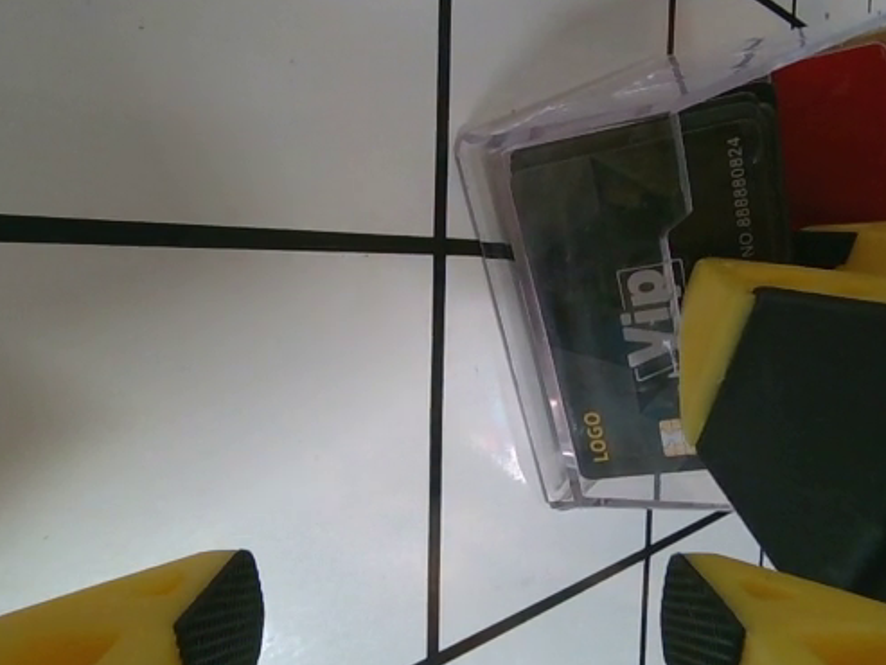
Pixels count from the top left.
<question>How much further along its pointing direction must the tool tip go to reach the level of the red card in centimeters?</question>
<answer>10.4 cm</answer>
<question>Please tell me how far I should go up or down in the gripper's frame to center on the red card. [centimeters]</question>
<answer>Up: 4.7 cm</answer>
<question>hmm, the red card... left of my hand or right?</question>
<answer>Right</answer>
